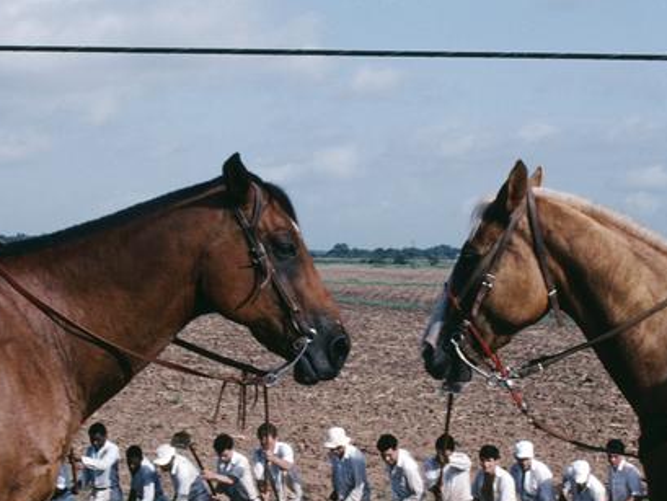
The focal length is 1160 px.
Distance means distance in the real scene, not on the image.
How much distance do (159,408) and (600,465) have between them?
34.2 feet

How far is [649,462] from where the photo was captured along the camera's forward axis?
5.43 meters

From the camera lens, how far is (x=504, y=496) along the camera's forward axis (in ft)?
41.5

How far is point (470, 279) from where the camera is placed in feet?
18.5

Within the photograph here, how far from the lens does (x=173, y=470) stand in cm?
1364

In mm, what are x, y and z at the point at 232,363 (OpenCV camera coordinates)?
(-525, 586, 5999)

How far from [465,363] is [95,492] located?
28.9 feet

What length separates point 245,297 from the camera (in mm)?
5680

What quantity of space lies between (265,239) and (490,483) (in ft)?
26.9

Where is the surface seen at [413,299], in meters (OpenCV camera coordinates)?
(4.81, 2.96, 69.36)

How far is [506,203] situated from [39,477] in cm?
259

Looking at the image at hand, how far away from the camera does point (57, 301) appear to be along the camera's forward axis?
5806 millimetres

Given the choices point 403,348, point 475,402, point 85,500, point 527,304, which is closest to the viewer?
point 527,304

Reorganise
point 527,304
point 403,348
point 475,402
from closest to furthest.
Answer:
point 527,304 < point 475,402 < point 403,348

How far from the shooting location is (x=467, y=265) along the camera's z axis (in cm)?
571

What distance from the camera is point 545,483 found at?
1309 cm

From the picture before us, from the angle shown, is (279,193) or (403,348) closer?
(279,193)

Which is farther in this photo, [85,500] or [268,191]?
[85,500]

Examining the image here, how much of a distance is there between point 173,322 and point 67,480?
30.6ft

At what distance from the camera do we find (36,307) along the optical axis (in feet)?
18.9

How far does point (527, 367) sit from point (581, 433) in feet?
58.8

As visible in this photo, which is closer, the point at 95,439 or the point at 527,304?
the point at 527,304

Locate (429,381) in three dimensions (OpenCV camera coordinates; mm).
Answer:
(2557, 3473, 30560)
